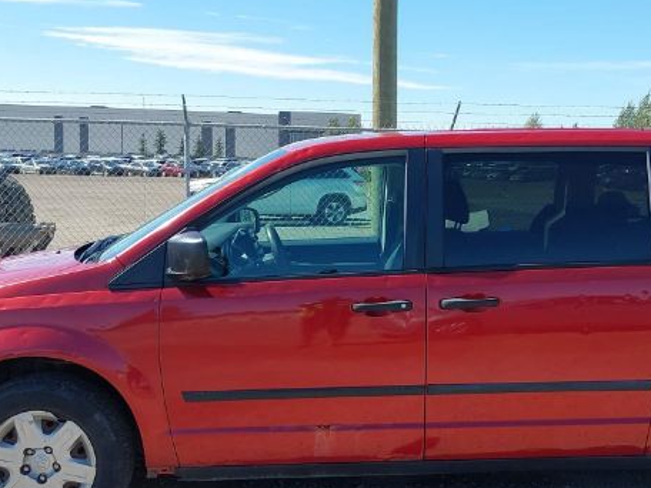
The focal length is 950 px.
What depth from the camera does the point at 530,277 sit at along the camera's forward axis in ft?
13.9

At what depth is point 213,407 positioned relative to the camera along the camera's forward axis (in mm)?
4241

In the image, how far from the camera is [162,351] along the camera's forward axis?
4206mm

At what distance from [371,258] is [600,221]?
3.56ft

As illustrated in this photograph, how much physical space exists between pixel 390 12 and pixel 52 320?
652 centimetres

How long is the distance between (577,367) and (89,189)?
104 ft

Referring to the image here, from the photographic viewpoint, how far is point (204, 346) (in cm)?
420

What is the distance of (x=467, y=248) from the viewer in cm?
430

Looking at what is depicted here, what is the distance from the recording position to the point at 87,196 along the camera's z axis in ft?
99.9

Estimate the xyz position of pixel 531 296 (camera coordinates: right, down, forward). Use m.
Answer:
(0.92, 0.23, 4.20)

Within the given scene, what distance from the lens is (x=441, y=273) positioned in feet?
13.9

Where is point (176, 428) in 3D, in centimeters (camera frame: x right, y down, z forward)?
(-65, 82, 426)

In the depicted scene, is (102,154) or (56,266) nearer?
(56,266)

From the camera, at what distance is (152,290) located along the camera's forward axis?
424 cm

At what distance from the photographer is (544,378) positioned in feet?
13.9

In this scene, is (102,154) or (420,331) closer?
(420,331)

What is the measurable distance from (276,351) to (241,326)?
187 mm

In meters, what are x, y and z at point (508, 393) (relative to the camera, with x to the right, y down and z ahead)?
(0.83, 0.67, 4.24)

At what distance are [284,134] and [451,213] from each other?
30.6 feet

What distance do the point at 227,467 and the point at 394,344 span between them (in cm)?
94

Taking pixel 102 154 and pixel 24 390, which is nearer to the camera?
pixel 24 390
